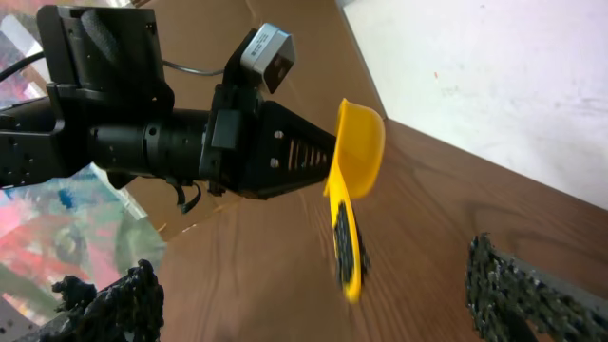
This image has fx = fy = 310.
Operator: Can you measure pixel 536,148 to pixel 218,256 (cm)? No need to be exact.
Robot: 66 centimetres.
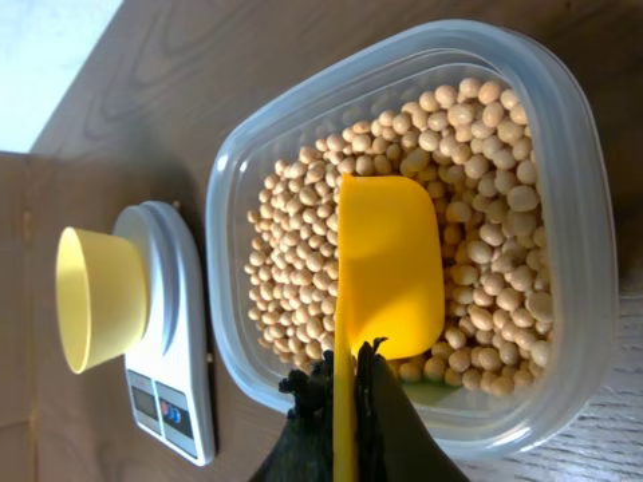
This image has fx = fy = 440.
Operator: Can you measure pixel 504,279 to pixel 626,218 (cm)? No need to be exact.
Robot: 6 centimetres.
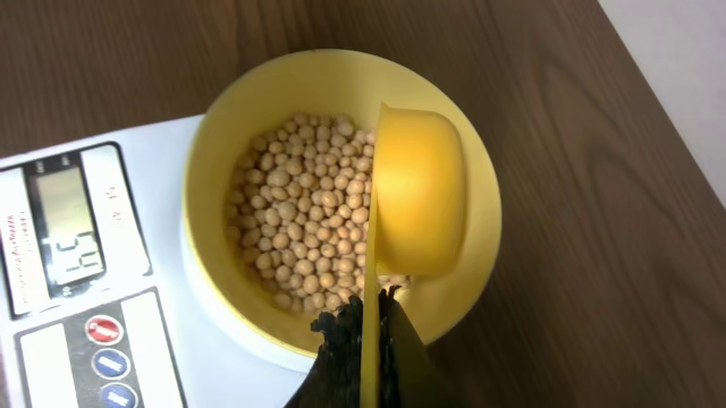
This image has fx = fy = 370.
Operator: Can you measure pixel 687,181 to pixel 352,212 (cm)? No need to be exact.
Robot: 32 centimetres.
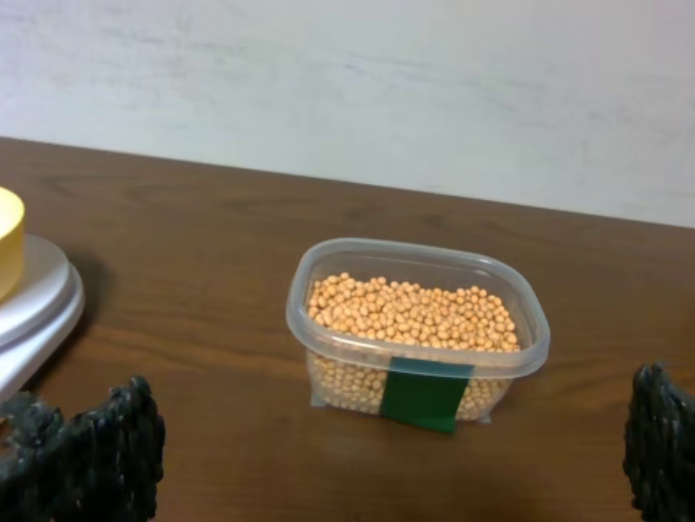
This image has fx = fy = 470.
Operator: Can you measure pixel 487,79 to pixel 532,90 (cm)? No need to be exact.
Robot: 6 centimetres.
